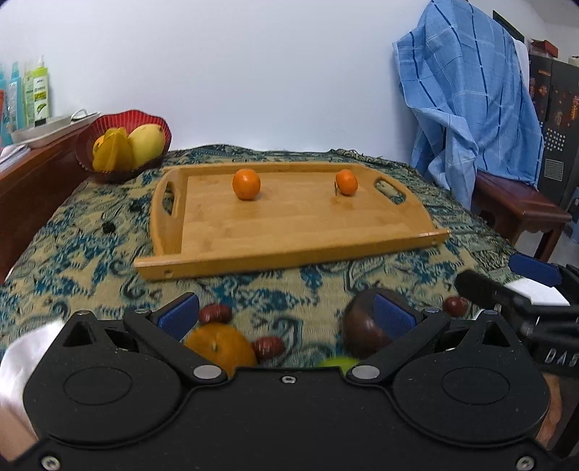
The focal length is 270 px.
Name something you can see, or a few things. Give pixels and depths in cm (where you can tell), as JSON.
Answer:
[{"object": "wooden tray", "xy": [290, 232], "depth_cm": 32.6}, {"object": "big dark brown fruit", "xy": [364, 335], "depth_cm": 18.9}, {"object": "green fruit", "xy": [338, 362]}, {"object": "patterned cloth", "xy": [72, 254], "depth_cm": 26.1}, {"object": "large orange", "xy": [221, 348], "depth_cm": 15.9}, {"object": "red basket", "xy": [109, 127]}]

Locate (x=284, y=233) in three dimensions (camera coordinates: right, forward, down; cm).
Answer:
(-0.4, 32.1, 0.6)

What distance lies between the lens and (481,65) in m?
0.62

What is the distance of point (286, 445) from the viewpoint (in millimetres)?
39

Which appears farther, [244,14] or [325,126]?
[325,126]

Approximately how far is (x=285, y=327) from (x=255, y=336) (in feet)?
0.09

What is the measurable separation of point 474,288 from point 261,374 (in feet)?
0.51

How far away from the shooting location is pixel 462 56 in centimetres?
60.1

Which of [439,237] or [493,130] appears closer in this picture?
[439,237]

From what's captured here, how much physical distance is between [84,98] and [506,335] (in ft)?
3.06

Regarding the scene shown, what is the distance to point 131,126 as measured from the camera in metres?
0.55

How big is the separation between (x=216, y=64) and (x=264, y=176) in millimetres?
414

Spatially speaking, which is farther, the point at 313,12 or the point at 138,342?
the point at 313,12

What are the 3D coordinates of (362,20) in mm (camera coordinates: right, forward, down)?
(224, 612, -626)

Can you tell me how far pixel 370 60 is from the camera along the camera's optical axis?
0.69 metres

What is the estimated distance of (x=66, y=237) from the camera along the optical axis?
28.9 centimetres

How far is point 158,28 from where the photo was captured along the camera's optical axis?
51.9cm

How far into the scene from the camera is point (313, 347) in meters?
0.21
